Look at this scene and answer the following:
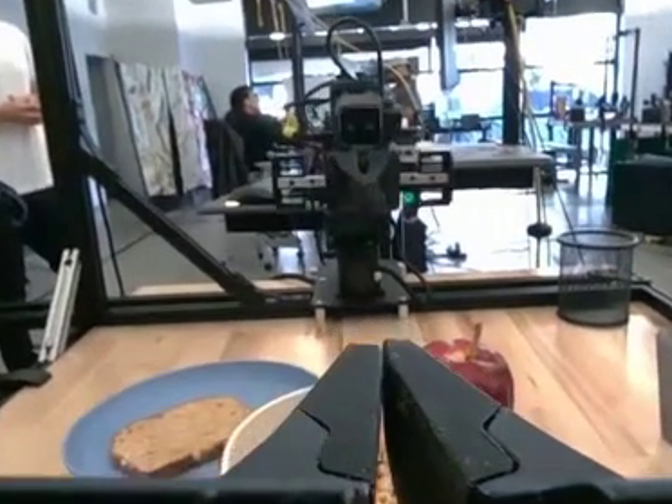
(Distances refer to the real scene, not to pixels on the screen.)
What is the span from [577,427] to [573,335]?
214 mm

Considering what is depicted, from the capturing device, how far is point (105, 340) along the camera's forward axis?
0.731m

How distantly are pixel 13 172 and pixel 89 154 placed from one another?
149.6 centimetres

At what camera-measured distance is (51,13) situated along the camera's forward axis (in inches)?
27.43

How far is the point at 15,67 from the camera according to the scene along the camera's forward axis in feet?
6.648

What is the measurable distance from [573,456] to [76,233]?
30.86 inches

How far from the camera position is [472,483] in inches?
2.39

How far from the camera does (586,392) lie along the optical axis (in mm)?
538

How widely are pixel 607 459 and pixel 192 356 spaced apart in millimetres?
438

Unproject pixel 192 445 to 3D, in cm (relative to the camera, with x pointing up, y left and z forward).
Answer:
(-14.4, 10.7, 43.5)

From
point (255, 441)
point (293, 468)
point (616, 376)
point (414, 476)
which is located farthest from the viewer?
point (616, 376)

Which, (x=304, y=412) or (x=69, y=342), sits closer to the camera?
(x=304, y=412)

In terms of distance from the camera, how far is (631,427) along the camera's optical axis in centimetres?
47.6

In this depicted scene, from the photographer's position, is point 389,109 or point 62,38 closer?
point 389,109

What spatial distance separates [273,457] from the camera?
0.063 m

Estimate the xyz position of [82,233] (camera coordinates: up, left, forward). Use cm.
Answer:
(2.3, 33.0, 75.8)

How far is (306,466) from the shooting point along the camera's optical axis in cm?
6.1

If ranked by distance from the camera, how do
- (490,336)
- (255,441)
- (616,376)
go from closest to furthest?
(255,441) → (616,376) → (490,336)

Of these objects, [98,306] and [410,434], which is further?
[98,306]

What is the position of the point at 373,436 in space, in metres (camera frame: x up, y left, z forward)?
(-0.022, -0.004, 0.068)

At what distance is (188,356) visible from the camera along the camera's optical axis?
0.672 metres

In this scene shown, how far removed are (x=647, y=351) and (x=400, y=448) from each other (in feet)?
2.043

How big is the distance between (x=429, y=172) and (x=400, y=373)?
546 millimetres
